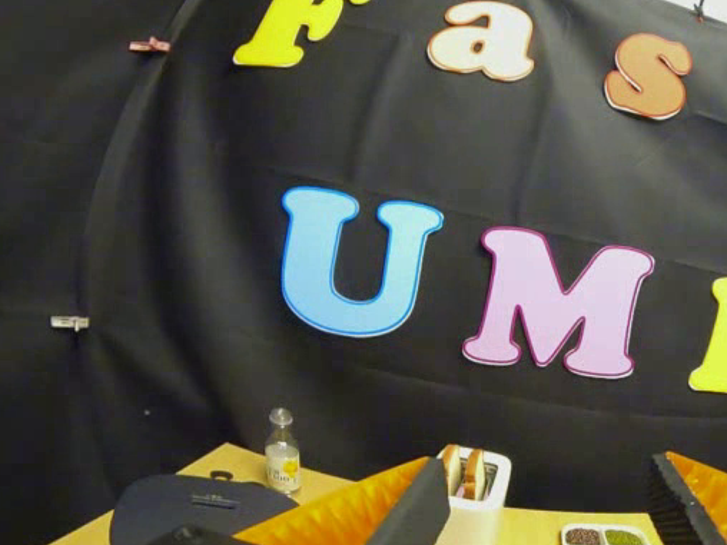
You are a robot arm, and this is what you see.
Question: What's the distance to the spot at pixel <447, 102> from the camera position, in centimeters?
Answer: 88.4 centimetres

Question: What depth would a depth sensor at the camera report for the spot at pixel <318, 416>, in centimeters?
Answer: 93.0 centimetres

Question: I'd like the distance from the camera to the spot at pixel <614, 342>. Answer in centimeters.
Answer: 77.0 centimetres

